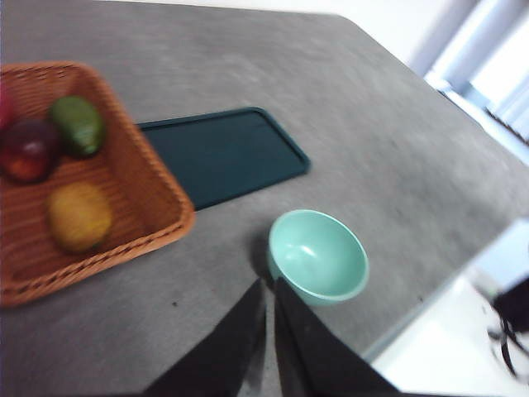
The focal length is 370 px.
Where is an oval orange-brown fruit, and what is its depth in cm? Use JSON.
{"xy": [78, 217], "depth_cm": 35.4}
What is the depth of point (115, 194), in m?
0.435
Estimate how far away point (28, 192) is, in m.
0.400
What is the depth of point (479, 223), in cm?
66.8
